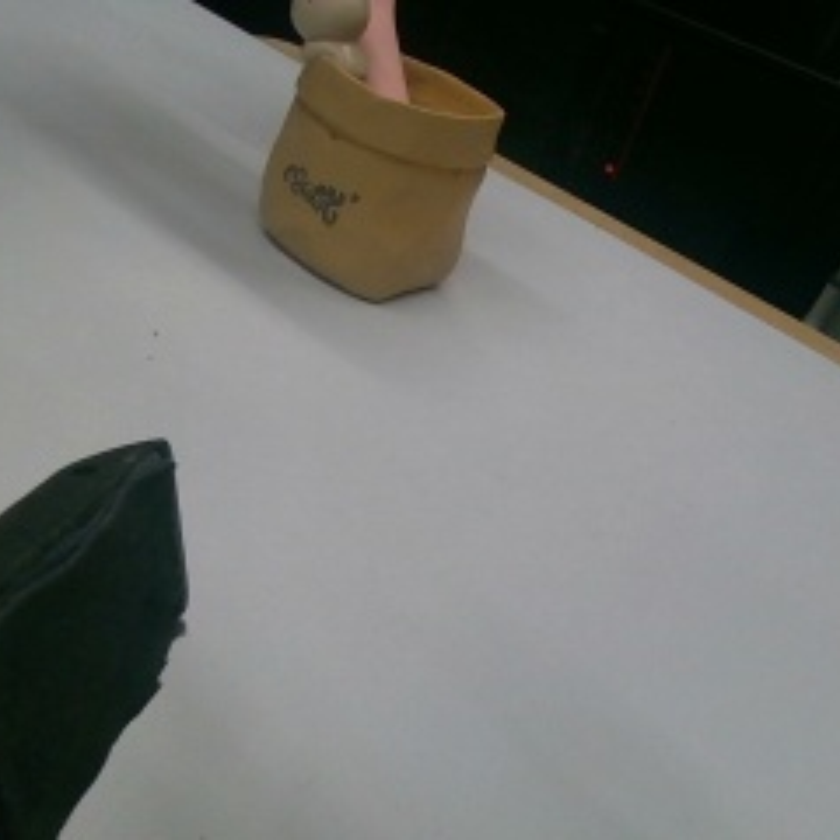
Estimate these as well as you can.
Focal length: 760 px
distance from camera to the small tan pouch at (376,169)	0.269 m
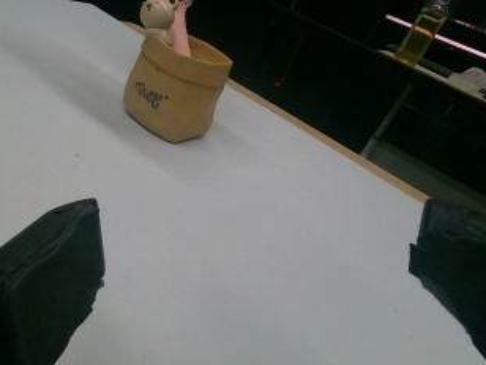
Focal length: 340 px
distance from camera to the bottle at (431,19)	1.074 m
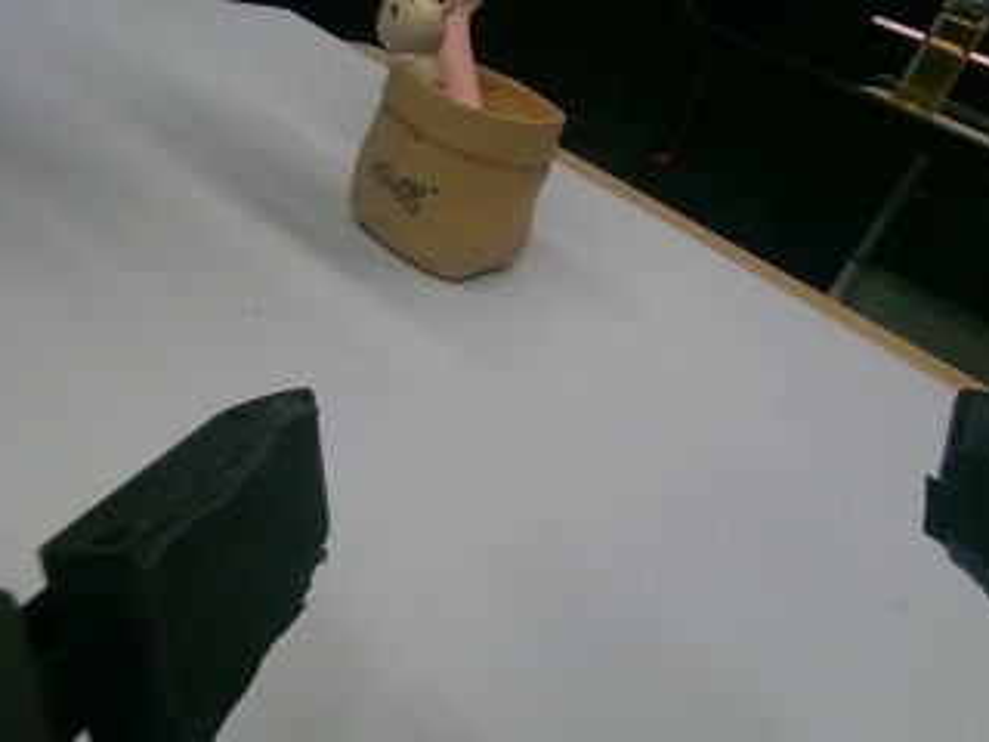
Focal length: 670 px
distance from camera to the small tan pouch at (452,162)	0.270 m
